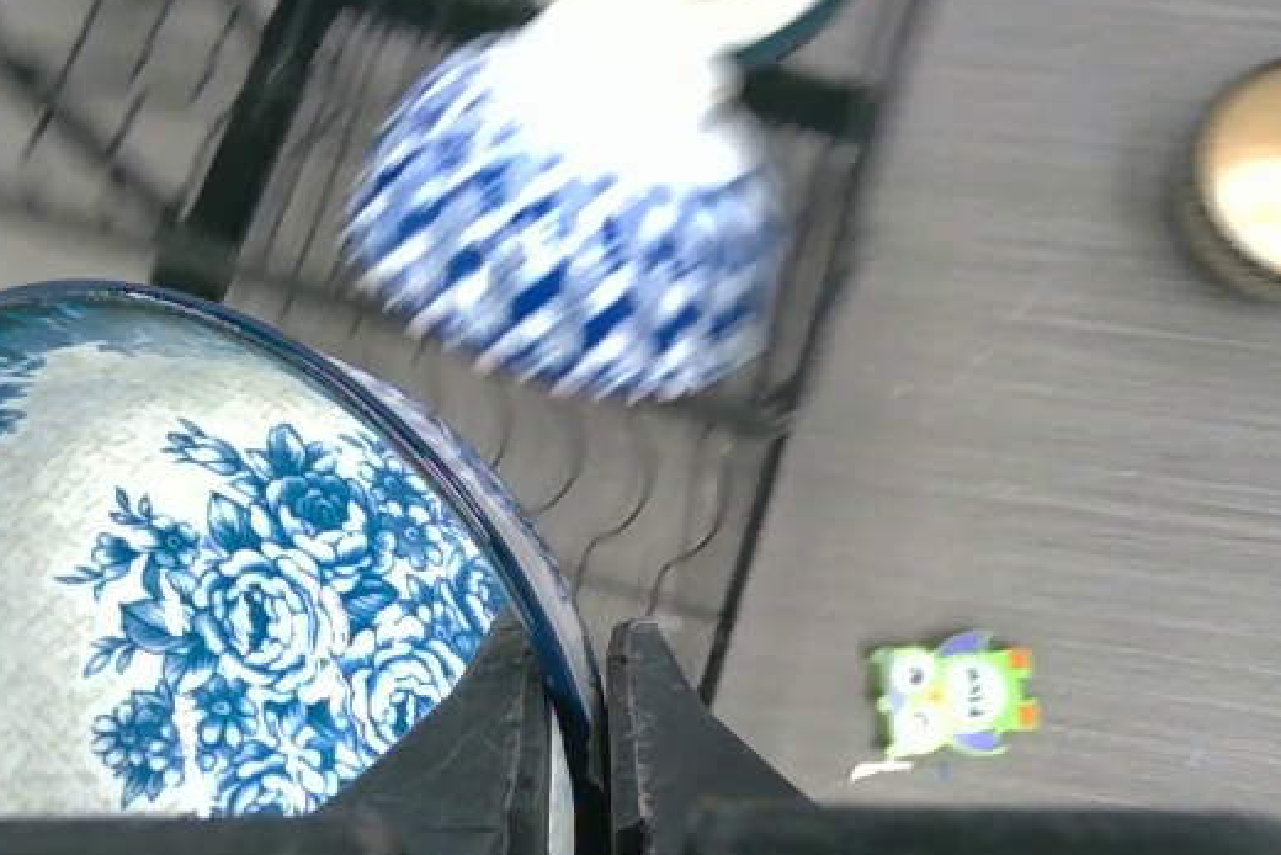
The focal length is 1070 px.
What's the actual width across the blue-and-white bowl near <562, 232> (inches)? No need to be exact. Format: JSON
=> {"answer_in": 4}
